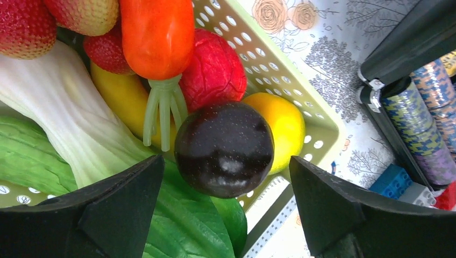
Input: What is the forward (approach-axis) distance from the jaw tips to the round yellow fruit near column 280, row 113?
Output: 4.9 cm
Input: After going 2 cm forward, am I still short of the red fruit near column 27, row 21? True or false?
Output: true
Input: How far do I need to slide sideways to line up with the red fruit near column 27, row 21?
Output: left: 9.8 cm
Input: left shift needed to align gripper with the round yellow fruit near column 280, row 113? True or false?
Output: false
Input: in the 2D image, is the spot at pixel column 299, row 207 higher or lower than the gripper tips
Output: lower
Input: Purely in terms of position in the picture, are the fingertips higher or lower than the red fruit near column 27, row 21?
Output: lower
